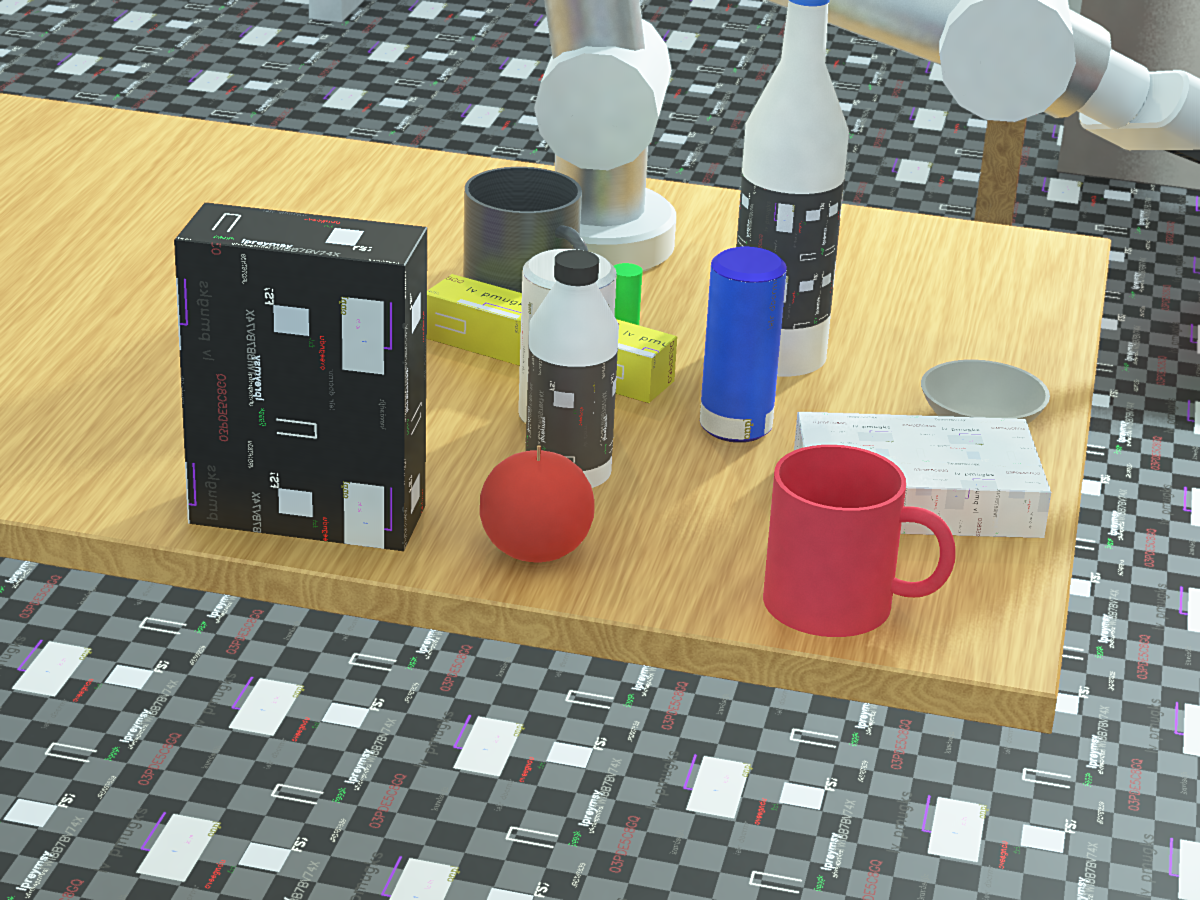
distance camera to the can at pixel (742,343): 1.7 meters.
the bowl at pixel (984,390) z-depth: 1.8 meters.
depth at the box at pixel (950,467): 1.6 meters.
